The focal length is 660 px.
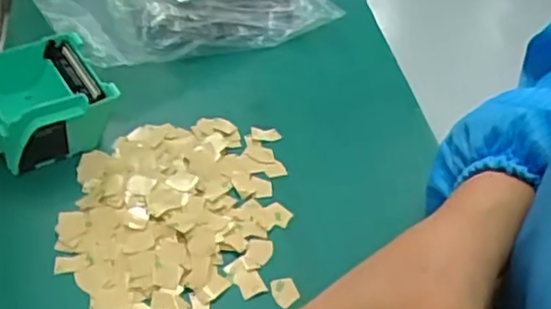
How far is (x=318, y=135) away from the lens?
0.501m

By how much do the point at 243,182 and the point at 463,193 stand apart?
0.144 meters

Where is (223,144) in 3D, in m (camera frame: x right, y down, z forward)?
(-0.034, -0.007, 0.427)

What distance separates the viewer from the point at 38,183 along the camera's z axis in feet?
1.278

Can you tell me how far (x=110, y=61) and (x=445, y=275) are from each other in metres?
0.268

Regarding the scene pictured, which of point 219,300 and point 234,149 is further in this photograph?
point 234,149

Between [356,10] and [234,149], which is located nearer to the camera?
[234,149]

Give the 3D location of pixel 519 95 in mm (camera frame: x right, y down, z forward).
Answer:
(126, -31, 346)

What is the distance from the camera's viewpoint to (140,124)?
43.9cm

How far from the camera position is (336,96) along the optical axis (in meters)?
0.499

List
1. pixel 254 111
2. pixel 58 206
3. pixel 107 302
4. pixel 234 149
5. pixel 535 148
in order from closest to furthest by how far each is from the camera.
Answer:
pixel 535 148 → pixel 107 302 → pixel 58 206 → pixel 234 149 → pixel 254 111

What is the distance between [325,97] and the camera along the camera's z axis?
19.63 inches

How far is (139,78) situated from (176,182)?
91 millimetres

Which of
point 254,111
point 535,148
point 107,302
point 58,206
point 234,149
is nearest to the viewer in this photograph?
point 535,148

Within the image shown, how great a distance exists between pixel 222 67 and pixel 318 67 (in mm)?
74

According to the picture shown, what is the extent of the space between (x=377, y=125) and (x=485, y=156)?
177mm

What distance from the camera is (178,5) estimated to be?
469 millimetres

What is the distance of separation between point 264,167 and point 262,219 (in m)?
0.044

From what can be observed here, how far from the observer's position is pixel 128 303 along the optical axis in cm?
34.2

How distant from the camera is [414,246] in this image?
0.282 m

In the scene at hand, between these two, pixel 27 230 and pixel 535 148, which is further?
pixel 27 230

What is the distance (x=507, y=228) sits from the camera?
0.285 metres

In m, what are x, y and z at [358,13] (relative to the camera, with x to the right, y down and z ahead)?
(0.063, -0.108, 0.503)
